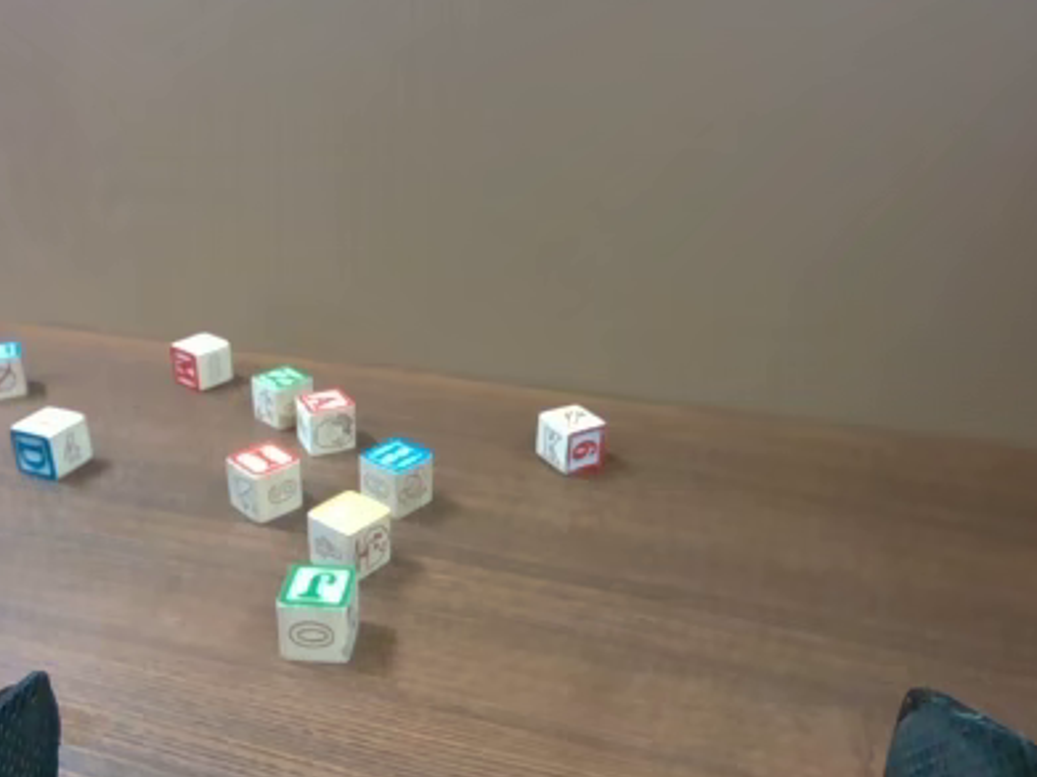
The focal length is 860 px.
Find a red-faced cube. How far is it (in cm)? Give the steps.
Location: (568, 428)
Edges: (537, 440), (603, 440)
Apparent size = 603 - 537 = 66 px
True size ~ 4.0 cm
Depth = focal length * true size / apparent size = 860 * 4.0 / 66 = 52.1 cm
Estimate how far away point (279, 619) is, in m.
0.359
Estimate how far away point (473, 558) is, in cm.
44.1
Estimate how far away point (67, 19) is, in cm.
61.2
